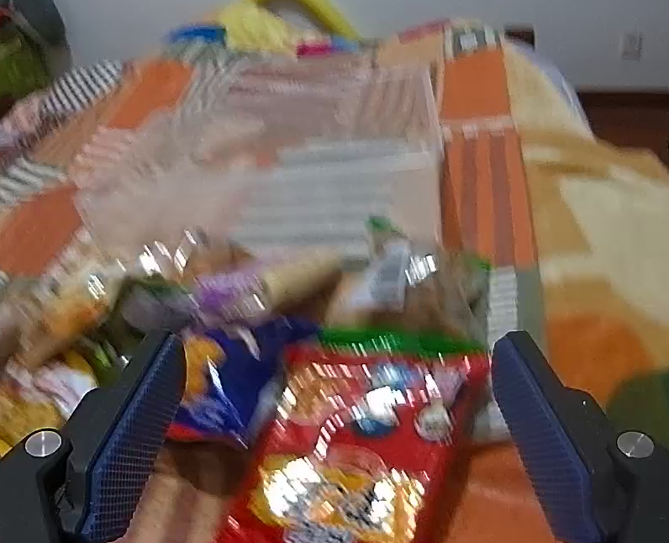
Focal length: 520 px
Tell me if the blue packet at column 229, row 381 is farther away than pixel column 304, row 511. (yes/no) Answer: yes
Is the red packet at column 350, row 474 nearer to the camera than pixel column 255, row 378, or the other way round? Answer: Going with the red packet at column 350, row 474.
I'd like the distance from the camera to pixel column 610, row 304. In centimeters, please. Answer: Roughly 26 centimeters.
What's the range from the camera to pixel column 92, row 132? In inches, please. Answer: I'd say 29 inches.
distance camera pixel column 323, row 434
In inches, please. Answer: Somewhere near 8 inches.
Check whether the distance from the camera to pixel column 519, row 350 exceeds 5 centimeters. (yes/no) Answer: yes
